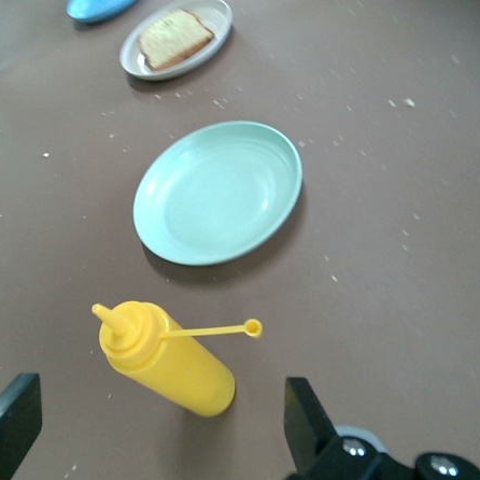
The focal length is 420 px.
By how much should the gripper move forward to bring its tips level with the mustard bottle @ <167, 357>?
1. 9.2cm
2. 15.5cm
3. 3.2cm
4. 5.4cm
1
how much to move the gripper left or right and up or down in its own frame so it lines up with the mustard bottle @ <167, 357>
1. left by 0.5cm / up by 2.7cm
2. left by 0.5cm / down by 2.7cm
2
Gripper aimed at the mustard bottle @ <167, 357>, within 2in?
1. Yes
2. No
1
